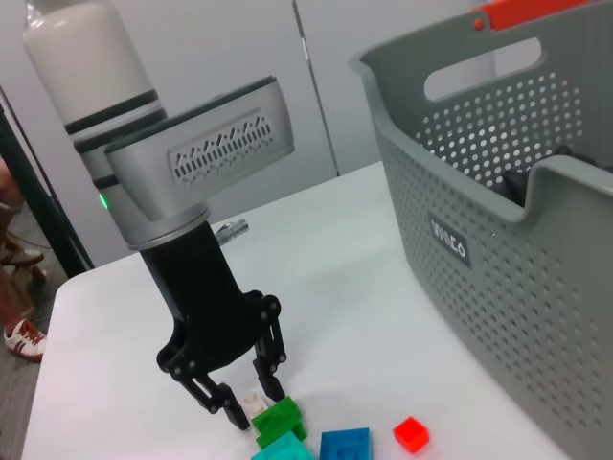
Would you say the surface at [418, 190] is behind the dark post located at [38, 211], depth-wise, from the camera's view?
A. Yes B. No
B
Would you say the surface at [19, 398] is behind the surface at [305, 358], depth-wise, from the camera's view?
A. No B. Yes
B
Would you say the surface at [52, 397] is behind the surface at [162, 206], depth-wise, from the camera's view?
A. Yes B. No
A
